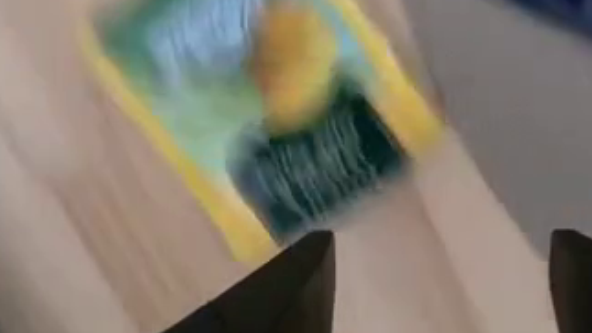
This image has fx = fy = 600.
Between pixel (94, 0) and the yellow-green packet @ (259, 97), the distance is 1.9 inches.
Pixel (94, 0) appears at a camera distance of 6.3 inches.
In camera coordinates, pixel (354, 286) has a depth of 6.6 inches.
In the real scene, pixel (50, 291) and pixel (354, 286) are separated by 3.5 inches, point to point.
Along the camera's viewing axis, the yellow-green packet @ (259, 97) is 6.1 inches out.
From where the picture was taken, pixel (550, 227) is about 6.0 inches away.
The depth of pixel (50, 291) is 7.3 inches.
The distance from the camera to pixel (460, 44) is 5.7 inches.
